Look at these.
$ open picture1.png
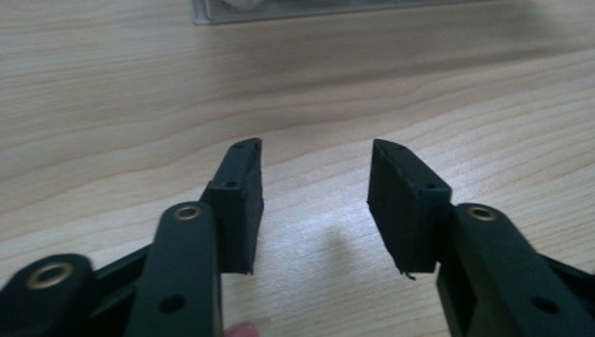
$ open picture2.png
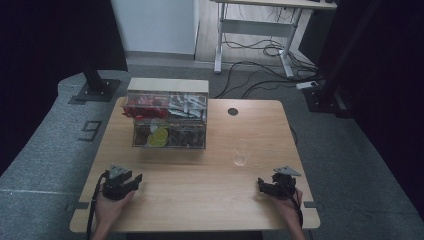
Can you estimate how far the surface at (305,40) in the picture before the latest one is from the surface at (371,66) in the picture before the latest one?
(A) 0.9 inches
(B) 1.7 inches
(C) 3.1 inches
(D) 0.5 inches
(B) 1.7 inches
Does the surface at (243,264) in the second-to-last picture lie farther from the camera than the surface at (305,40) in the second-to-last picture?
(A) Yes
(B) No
(B) No
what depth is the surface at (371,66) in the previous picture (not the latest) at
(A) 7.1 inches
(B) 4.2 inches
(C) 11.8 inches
(A) 7.1 inches
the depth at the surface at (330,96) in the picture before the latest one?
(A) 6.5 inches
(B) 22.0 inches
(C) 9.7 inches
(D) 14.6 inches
(A) 6.5 inches
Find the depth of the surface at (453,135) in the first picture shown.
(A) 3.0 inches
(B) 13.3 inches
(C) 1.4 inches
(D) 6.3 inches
(D) 6.3 inches
